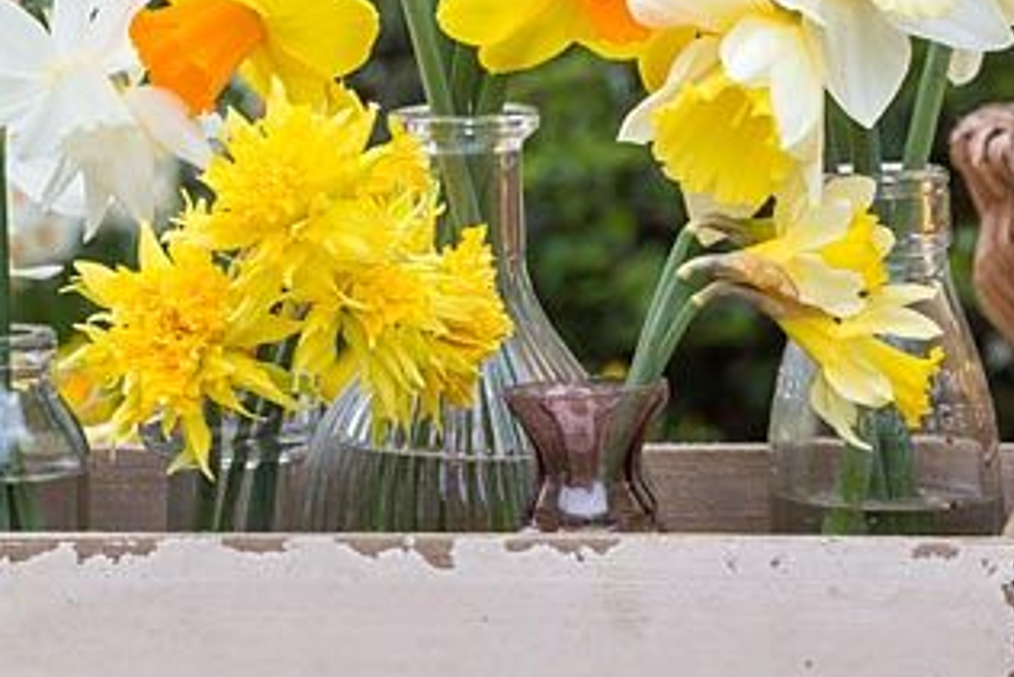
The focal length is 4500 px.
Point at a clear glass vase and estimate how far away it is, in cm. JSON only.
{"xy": [482, 425], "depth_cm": 135.0}
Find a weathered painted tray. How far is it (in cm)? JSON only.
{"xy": [383, 659], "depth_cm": 131.7}
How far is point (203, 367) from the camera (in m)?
1.316
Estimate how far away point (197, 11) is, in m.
1.342
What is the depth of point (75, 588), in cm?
132.3
